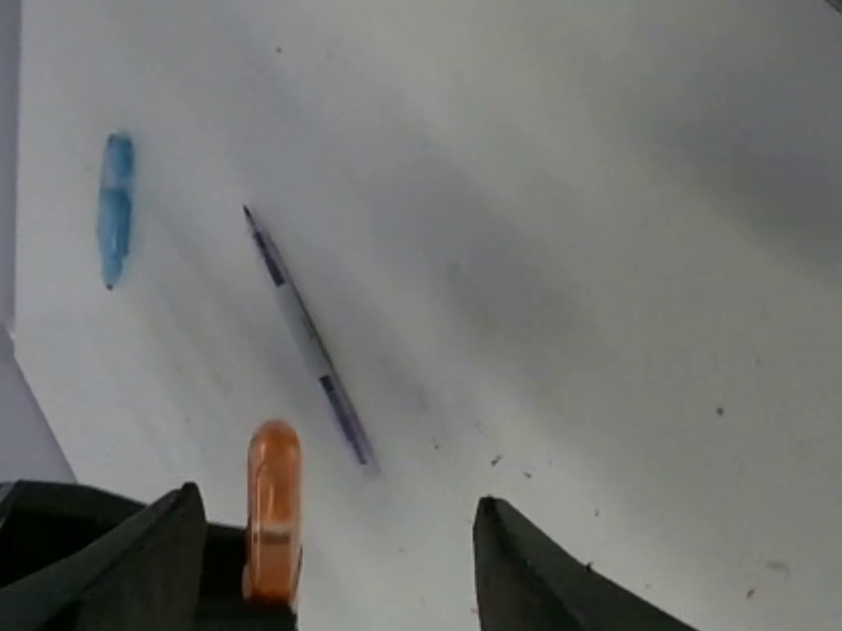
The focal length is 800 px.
- my fingertips and the orange pen, less than 9 centimeters apart? Return a boolean.
- True
